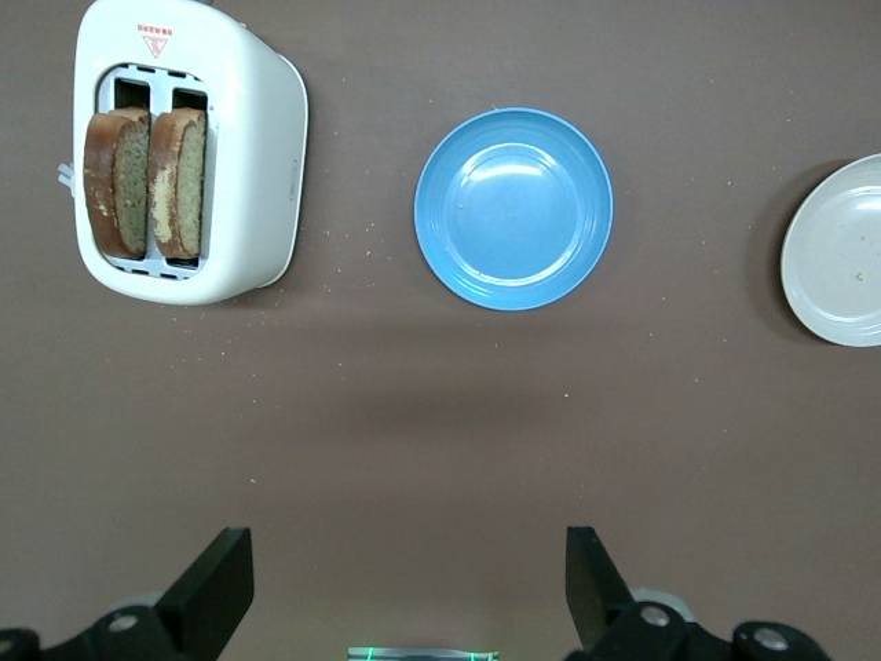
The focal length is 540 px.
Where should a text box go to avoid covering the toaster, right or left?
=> Right.
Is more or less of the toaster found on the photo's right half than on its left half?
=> Less.
